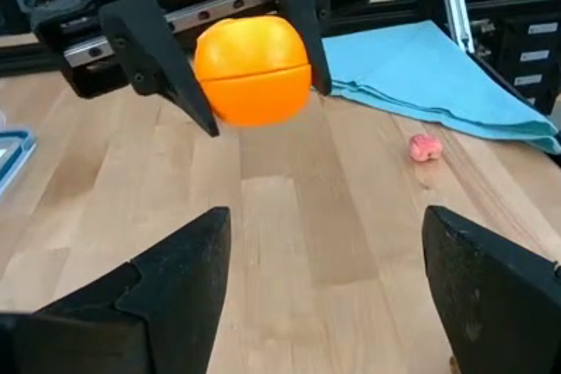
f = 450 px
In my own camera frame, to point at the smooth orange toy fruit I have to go up.
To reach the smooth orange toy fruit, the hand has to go left.
